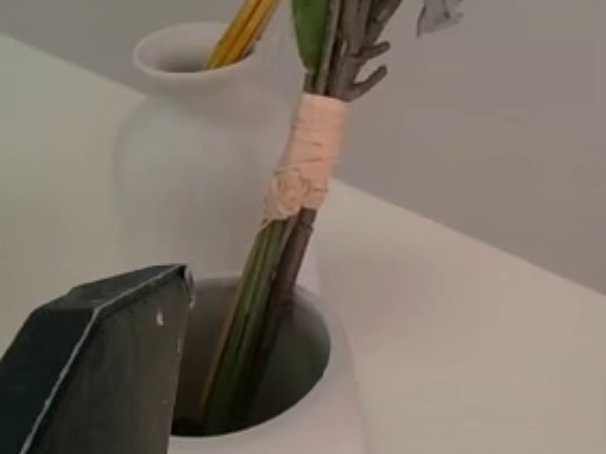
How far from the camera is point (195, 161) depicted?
305mm

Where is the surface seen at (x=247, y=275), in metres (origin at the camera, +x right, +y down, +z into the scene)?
(-0.012, 0.011, 0.199)

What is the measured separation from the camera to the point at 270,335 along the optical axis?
0.20 meters

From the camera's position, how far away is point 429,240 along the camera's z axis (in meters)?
0.45

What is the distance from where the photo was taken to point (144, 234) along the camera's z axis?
0.33 metres

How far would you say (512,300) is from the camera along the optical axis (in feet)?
1.32

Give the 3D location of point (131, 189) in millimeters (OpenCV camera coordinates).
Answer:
(-62, -14, 320)

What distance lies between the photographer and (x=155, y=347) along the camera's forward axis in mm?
93

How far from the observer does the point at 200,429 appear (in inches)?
8.21

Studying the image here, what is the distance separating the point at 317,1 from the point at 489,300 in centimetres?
25.3

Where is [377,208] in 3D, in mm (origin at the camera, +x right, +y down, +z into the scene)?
(43, -10, 471)

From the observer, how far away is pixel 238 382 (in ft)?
0.66

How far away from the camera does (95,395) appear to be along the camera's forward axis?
75mm
